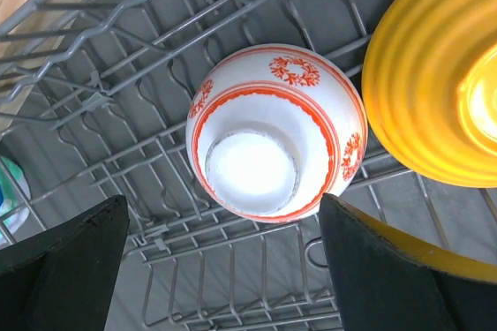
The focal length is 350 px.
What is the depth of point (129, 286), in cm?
34.3
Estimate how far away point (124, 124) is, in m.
0.265
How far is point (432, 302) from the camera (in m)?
0.066
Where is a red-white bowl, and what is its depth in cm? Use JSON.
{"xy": [273, 145], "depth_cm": 16.4}
